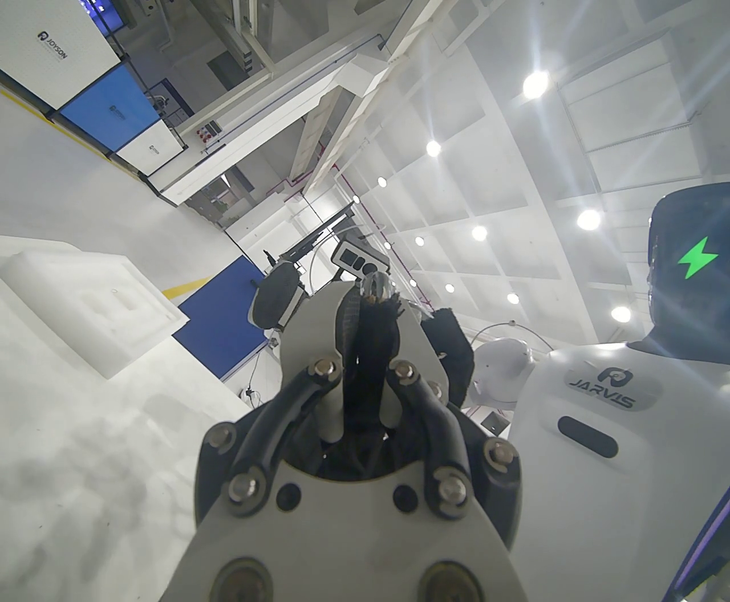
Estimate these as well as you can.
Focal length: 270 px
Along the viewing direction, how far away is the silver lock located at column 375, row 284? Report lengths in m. 0.125 m.
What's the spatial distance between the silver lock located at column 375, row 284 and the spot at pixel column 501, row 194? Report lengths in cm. 445.0 cm.
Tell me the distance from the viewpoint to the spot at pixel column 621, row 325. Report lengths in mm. 3431 mm.
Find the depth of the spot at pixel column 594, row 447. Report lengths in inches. 11.4 in.
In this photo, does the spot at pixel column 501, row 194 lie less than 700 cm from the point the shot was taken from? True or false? True.
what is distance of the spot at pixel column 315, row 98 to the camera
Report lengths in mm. 4284 mm.
